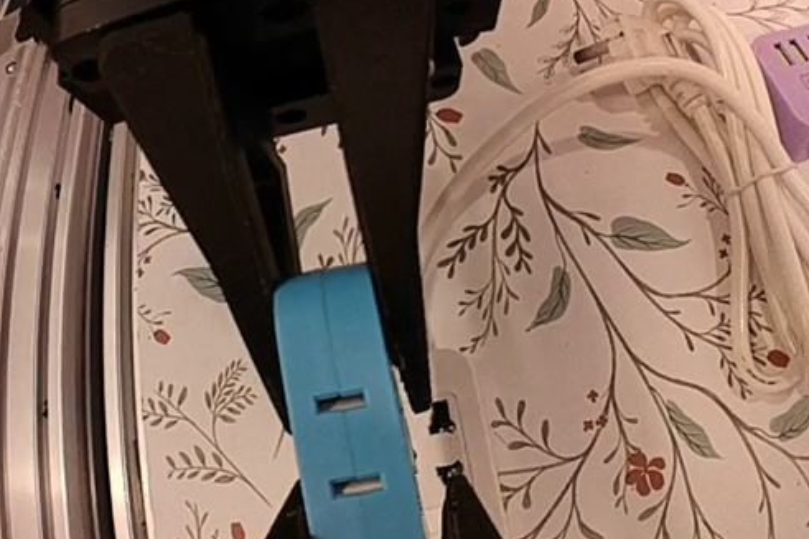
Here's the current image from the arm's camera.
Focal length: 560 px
Does the blue plug fail to be nearer the lens than the white power strip? -> no
With depth measured from the camera, does `depth(the blue plug) > depth(the white power strip)` hold? -> no
